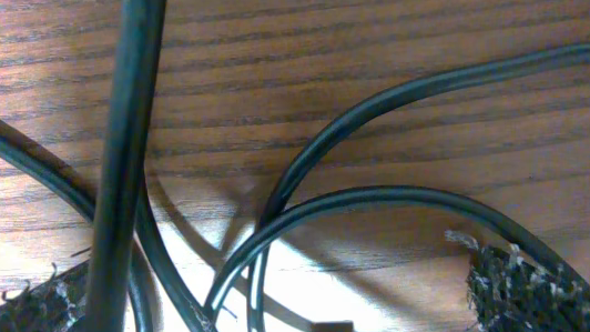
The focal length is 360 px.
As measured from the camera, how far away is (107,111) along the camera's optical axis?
8.5cm

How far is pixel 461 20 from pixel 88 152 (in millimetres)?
94

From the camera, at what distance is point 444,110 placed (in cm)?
8.7

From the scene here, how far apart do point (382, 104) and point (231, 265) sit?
0.183 feet

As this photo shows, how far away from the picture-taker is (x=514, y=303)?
0.246 feet

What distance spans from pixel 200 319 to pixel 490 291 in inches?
2.85

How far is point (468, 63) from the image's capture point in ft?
0.275

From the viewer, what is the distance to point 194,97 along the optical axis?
3.32 inches

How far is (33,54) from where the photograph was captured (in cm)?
8.1

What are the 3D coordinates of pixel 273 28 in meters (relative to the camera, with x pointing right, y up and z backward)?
(-0.005, 0.031, -0.081)

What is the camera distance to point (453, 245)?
0.097m

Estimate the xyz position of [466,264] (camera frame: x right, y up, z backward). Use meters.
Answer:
(0.046, -0.026, -0.098)

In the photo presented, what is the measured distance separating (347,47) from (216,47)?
0.030 meters

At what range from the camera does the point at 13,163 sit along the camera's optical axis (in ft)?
0.285

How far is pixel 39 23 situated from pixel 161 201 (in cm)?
5.0

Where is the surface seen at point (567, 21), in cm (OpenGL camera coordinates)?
(6.2, 3.3, -8.2)

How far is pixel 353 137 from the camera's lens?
0.288 ft
